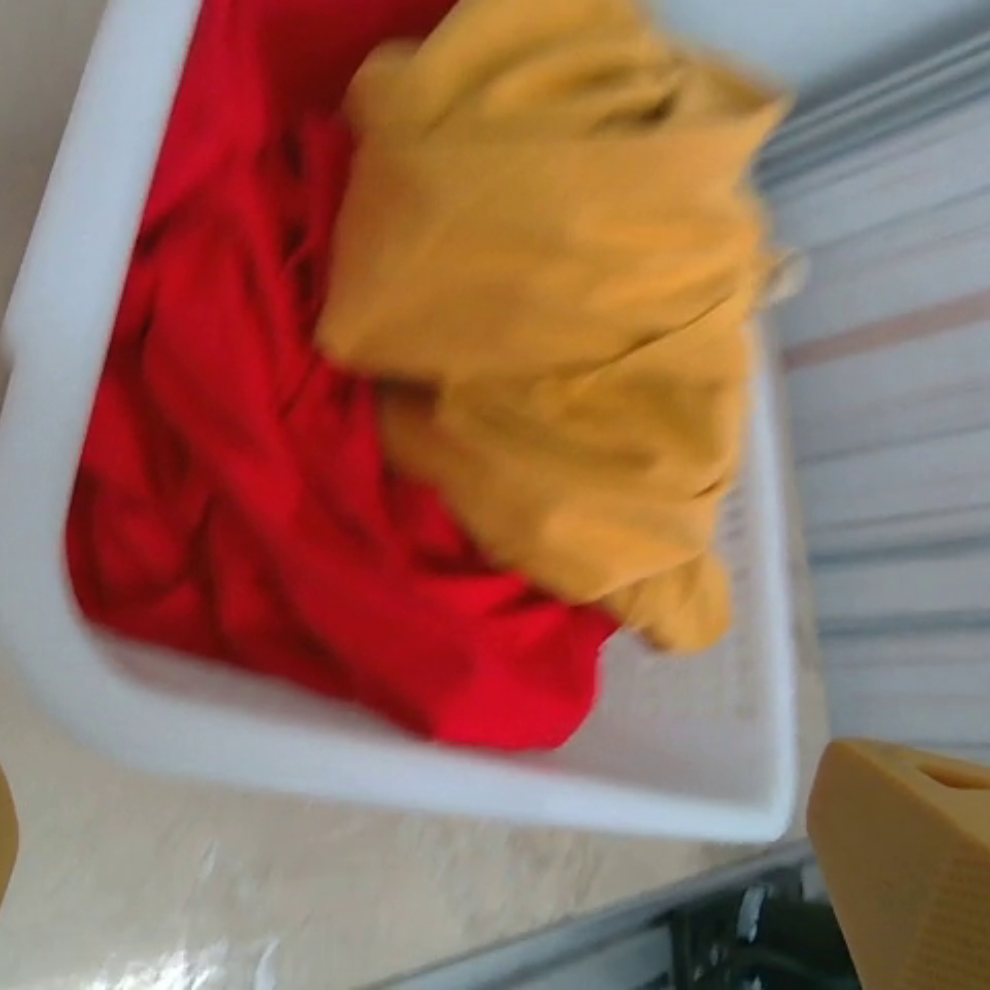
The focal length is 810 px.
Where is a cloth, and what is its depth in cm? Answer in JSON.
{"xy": [549, 269], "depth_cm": 21.3}
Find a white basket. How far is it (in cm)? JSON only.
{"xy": [681, 753], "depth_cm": 37.0}
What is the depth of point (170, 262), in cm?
21.5
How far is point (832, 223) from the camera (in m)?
0.88
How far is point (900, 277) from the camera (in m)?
0.82
